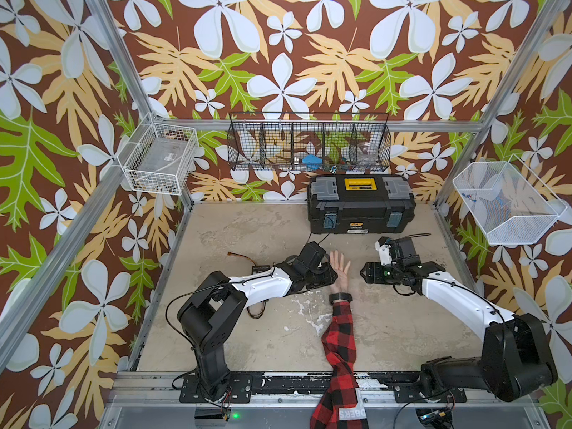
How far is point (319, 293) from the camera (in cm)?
94.7
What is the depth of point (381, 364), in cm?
80.5
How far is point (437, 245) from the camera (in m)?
1.093
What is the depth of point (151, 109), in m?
0.914
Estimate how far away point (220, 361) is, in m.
0.606
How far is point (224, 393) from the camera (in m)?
0.689
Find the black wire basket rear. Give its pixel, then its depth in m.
(293, 141), 0.984 m
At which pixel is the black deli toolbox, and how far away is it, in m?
(337, 204), 0.987 m
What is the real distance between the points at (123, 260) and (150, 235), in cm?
17.8
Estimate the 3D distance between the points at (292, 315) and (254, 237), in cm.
37.7
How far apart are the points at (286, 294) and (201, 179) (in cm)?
75.5
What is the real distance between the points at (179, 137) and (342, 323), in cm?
86.1
